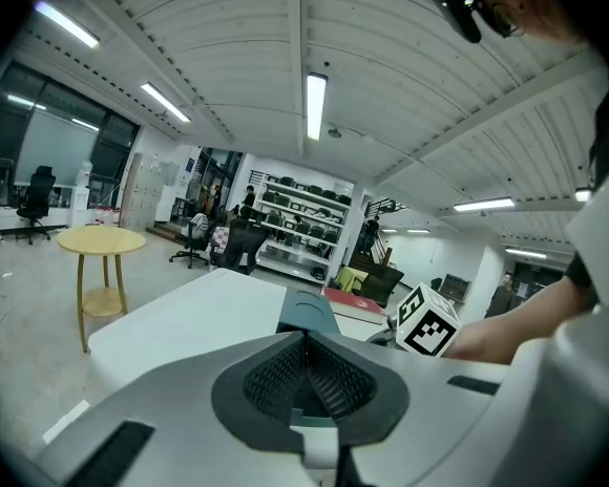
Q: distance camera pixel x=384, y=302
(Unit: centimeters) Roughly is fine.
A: 209 centimeters
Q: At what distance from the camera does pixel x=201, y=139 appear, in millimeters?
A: 3416 millimeters
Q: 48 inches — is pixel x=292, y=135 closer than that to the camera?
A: No
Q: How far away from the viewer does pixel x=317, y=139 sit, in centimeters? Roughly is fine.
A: 228 centimeters
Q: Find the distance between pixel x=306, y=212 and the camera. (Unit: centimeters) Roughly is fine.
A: 330 centimeters
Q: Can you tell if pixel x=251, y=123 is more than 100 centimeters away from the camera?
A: Yes
